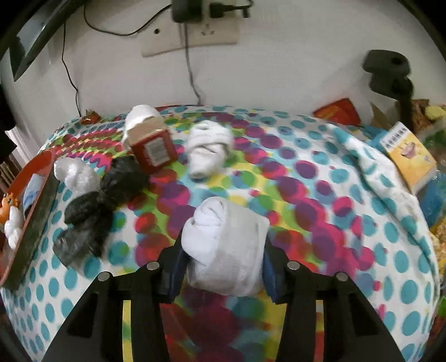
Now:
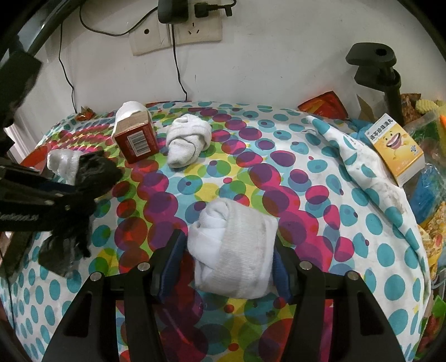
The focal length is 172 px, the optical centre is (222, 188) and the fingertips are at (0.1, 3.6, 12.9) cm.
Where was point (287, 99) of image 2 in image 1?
[302, 104]
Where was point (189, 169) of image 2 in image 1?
[212, 180]
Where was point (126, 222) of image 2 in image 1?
[146, 238]
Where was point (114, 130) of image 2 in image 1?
[125, 136]
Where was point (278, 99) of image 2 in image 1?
[293, 104]
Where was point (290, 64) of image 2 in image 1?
[306, 70]
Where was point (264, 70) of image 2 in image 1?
[280, 75]
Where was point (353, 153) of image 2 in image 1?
[372, 163]
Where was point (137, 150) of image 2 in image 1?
[155, 159]
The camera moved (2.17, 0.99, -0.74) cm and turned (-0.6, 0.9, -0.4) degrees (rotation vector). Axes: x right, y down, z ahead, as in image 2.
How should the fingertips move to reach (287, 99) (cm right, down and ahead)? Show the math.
Same point in image 1: (302, 104)
Lens distortion: too large to triangulate
Depth by eye ≈ 24.8 cm
Right of the camera ≈ 11.0 cm
Down from the camera ≈ -15.2 cm
Offset = (right, down, depth) - fingertips = (11.0, -15.2, 24.8) - (0.1, 3.6, 12.9) = (10.9, -18.8, 11.9) cm
Would the fingertips close on that exact spot? no
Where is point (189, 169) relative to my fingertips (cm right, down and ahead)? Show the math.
Same point in image 1: (212, 180)
Lens distortion: small
With the camera's turn undone = (212, 180) rotated by (0.6, -0.9, 0.4) degrees = (209, 178)
Shift in x = 209 - 189 = 20 px
Pixels from centre = 209 - 222 = -13 px
Depth = (focal length · move right - pixels from centre · move ahead) / shift = (172 · 2.17 - (-13) · (-0.74)) / 20 = (373.24 - 9.62) / 20 = 363.62 / 20 = 18.2 cm
Right of the camera = (x - centre x) · depth / focal length = (189 - 222) · 18.2 / 172 = -3.5 cm
Down from the camera = (y - centre y) · depth / focal length = (169 - 188) · 18.2 / 172 = -2.0 cm
Offset = (right, down, depth) - fingertips = (-3.5, -2.0, 18.2) - (0.1, 3.6, 12.9) = (-3.6, -5.6, 5.3) cm
Would the fingertips close on that exact spot? no
